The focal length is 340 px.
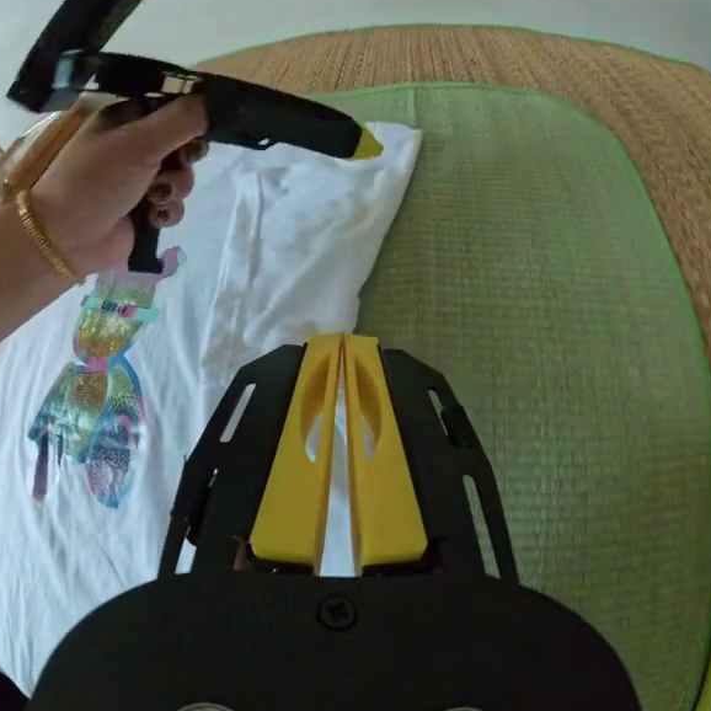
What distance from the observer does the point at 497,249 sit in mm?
282

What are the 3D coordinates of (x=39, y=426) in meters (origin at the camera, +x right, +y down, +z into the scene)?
(-0.370, 0.086, 0.298)

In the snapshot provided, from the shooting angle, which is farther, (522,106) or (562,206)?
(522,106)

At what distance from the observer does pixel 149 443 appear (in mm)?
267

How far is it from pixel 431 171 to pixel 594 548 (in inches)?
14.44

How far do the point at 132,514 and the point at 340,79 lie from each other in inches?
25.74

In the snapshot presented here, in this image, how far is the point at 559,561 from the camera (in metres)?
0.182

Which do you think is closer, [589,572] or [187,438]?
[589,572]

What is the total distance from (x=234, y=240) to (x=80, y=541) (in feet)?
1.141

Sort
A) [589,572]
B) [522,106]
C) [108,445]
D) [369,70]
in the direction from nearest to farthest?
[589,572], [108,445], [522,106], [369,70]

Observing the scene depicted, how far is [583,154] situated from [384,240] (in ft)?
0.895

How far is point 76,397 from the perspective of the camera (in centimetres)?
30.4

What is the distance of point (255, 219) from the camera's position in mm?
354

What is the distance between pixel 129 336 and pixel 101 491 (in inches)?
6.43

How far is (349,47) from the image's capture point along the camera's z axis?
518mm

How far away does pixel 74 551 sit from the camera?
0.232m

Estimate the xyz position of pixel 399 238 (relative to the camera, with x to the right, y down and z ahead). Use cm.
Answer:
(4.0, -10.7, 30.5)

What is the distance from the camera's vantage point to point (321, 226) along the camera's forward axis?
328 millimetres

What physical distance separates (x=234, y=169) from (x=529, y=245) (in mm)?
373

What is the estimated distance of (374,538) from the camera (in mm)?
62

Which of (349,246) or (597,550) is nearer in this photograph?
(597,550)

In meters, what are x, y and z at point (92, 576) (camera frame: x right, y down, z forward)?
(-0.236, 0.203, 0.220)

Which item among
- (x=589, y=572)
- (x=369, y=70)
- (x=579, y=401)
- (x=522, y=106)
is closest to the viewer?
(x=589, y=572)
